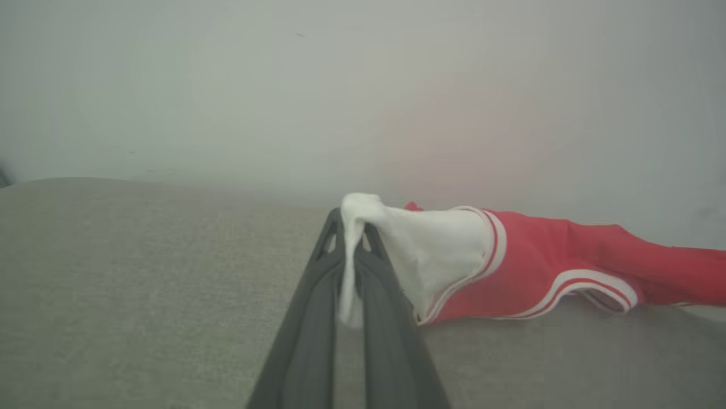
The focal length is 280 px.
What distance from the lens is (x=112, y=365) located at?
0.153m

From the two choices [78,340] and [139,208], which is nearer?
[78,340]

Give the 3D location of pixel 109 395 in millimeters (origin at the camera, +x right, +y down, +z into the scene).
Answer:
(-136, 108, 140)

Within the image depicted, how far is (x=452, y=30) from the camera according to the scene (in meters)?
0.369

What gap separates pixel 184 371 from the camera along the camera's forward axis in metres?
0.158

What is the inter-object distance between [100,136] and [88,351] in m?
0.454

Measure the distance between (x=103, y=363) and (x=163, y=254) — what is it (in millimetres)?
92

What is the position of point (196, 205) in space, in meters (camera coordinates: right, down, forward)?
(-0.179, 0.011, 0.299)

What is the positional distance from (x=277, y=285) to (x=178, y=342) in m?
0.074

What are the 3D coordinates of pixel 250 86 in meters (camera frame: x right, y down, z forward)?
(-0.165, -0.162, 0.410)

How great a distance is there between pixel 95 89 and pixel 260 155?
0.885ft

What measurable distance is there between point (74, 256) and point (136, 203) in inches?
3.26

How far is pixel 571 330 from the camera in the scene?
0.235 metres

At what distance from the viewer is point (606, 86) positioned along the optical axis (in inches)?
15.77

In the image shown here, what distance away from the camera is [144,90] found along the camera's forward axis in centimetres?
41.4

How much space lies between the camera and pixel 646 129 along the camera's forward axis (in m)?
0.432

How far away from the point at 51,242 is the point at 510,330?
38.9 centimetres

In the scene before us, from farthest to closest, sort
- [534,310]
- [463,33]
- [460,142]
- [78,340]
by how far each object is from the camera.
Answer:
1. [460,142]
2. [463,33]
3. [534,310]
4. [78,340]

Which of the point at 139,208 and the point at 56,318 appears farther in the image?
the point at 139,208

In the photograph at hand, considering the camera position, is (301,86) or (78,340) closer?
(78,340)

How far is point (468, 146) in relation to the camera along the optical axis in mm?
453

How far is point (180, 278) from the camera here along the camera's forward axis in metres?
0.212

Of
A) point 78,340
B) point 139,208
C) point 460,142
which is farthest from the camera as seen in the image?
point 460,142
